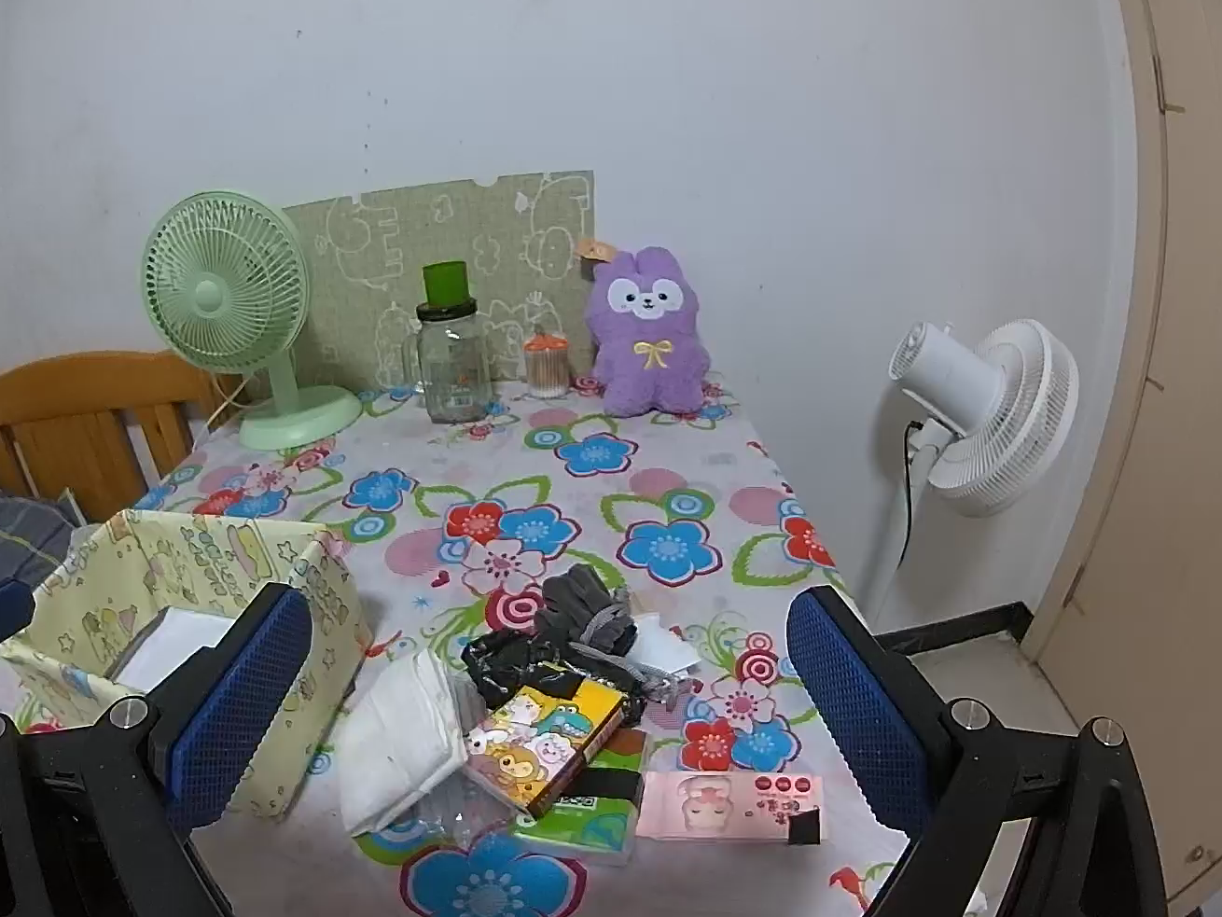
Question: Would the white floor fan located at x=981, y=411 need a longer hook than the green pack located at x=579, y=823 to pull it in to the camera?
Answer: Yes.

Question: Does nudging the white floor fan located at x=981, y=411 on its right side, as the camera sees it, move it closer or farther, relative to the green lid?
Answer: Closer.

Question: Under the rule 'ignore the purple plush bunny unless it is the nearer of it and the pink pack located at x=729, y=808 to the lens', is the purple plush bunny ignored?
Answer: Yes.

Question: Splitting the image down the middle, would the left piece hold more or less of the white floor fan located at x=981, y=411 than the right piece?
Answer: Less.

Question: If the camera were level and pointing due north, would the green desk fan located at x=226, y=308 be toward the east or west?
Answer: West.

Question: Moving sideways at a steady speed, the yellow cartoon-print fabric box located at x=215, y=580 would exit the picture quickest by heading which way, left or right?
Answer: Left.

